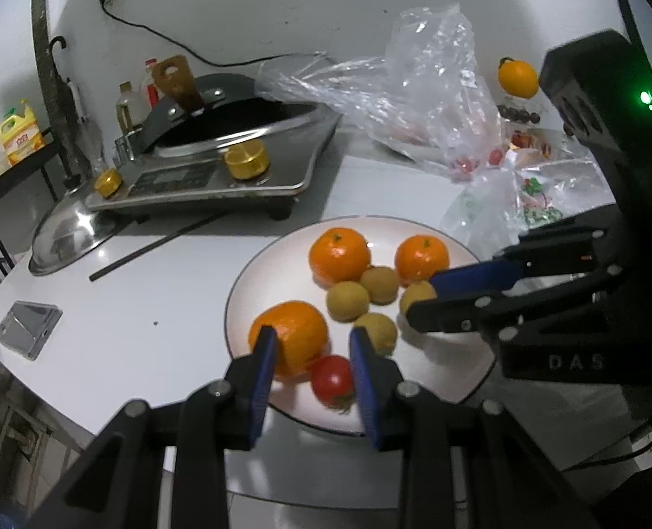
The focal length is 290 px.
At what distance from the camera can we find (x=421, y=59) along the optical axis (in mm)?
280

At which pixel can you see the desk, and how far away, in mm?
[135,317], 212 mm

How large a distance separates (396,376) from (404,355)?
81 mm

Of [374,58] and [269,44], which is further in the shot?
[269,44]

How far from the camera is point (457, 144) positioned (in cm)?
34.3

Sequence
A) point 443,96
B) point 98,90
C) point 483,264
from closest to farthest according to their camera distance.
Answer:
point 483,264
point 443,96
point 98,90

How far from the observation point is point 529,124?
44.9cm

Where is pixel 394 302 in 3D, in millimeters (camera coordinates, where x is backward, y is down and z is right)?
(-194, 26, 48)

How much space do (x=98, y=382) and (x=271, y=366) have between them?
0.580ft

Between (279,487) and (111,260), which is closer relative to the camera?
(279,487)

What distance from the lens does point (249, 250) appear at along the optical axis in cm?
27.2

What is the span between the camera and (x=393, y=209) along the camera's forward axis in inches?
12.20

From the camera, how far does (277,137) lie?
302 millimetres

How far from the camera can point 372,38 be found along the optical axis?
0.488 metres

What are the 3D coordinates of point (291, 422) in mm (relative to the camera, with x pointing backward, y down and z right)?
(-142, 89, -18)

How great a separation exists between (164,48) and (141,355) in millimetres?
765

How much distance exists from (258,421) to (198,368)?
0.119 m

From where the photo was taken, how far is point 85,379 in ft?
0.520
